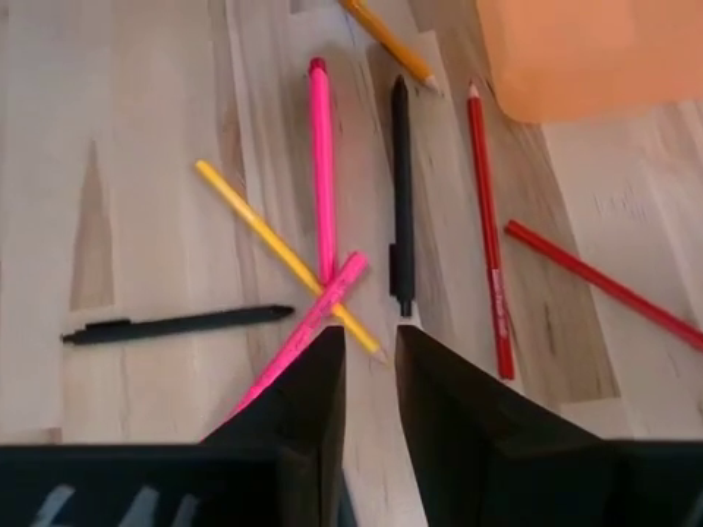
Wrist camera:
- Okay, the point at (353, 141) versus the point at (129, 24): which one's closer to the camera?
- the point at (353, 141)
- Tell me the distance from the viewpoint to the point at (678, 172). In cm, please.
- 26.1 cm
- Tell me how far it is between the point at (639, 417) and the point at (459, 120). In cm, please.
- 18.5 cm
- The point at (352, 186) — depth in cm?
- 28.5 cm
